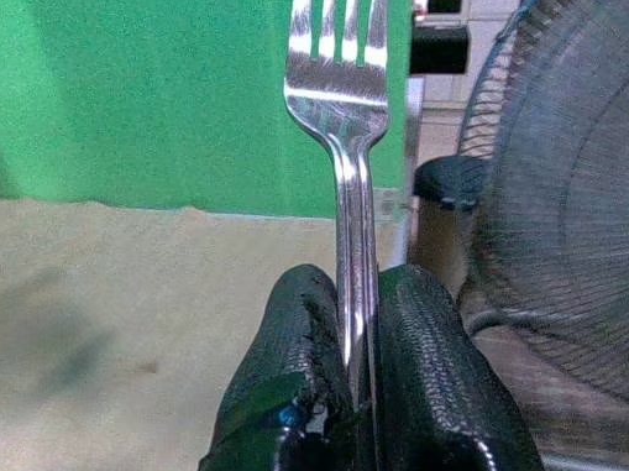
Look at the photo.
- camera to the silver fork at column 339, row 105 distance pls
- 0.122 metres
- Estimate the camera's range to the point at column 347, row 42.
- 0.127 metres
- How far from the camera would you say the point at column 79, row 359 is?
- 0.285 metres
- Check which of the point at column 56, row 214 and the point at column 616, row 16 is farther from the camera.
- the point at column 56, row 214
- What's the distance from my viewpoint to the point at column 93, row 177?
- 0.410 metres
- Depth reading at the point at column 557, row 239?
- 0.410 metres
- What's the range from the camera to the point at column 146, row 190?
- 0.404 metres
